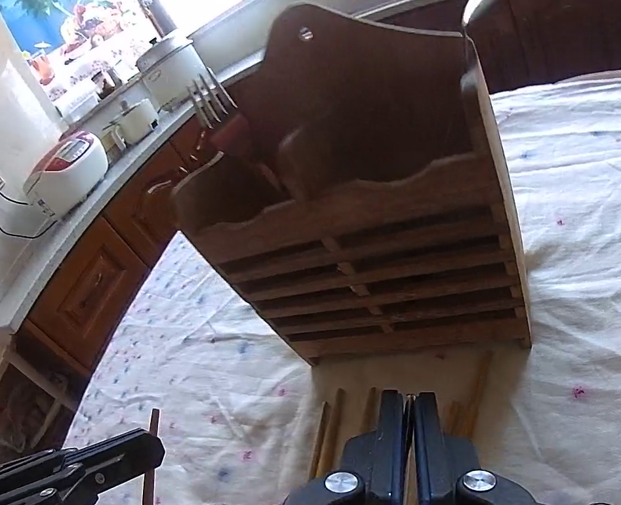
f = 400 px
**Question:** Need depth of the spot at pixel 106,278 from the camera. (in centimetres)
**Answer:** Roughly 104cm.

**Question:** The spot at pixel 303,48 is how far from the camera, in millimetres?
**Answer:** Roughly 178mm.

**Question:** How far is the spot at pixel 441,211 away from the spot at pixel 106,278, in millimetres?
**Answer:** Roughly 1101mm.

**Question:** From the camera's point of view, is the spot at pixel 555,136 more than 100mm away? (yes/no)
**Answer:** Yes.

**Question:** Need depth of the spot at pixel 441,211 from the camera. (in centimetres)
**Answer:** Roughly 14cm.

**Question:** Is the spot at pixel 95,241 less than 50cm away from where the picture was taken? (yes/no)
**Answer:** No.

